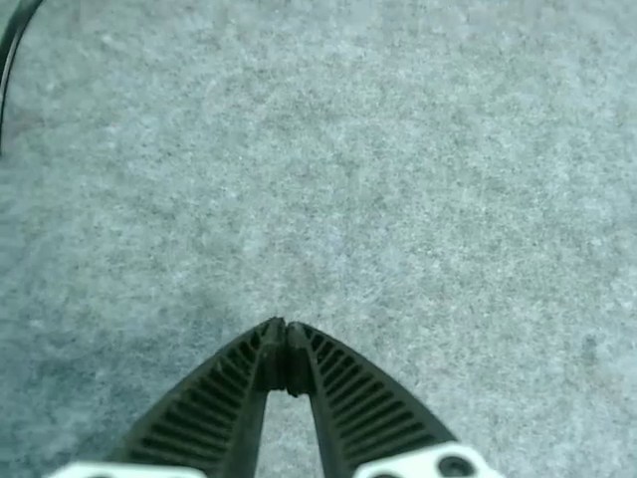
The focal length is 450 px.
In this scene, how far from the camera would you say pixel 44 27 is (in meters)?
0.170

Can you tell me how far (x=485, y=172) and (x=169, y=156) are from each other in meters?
0.126

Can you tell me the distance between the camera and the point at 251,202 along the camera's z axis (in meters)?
0.163

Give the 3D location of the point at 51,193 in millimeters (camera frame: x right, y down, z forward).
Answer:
(-93, -15, 151)

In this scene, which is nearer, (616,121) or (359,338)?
(359,338)

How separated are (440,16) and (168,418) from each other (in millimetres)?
210

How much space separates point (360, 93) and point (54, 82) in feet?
0.384

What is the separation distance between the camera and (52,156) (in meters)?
0.155

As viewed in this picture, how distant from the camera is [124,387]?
13.7 cm

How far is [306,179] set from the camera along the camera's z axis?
171 millimetres

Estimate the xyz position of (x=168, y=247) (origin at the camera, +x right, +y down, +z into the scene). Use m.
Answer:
(-0.054, 0.003, 0.152)

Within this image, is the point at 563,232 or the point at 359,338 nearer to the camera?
the point at 359,338

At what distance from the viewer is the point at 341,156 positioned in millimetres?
177

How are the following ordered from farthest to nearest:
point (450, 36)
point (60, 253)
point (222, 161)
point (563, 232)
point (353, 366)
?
point (450, 36) > point (563, 232) > point (222, 161) > point (60, 253) > point (353, 366)

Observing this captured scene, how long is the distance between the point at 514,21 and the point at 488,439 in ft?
0.642

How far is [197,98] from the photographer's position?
174 mm

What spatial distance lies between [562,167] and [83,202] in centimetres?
19.3

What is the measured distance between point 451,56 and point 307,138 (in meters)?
0.086

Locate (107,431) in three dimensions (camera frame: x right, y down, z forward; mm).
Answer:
(-66, 57, 133)

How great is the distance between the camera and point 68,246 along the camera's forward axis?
0.146m

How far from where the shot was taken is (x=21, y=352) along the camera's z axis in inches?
5.31

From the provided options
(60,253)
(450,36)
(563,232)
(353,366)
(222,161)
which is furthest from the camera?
(450,36)

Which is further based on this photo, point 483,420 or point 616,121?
point 616,121
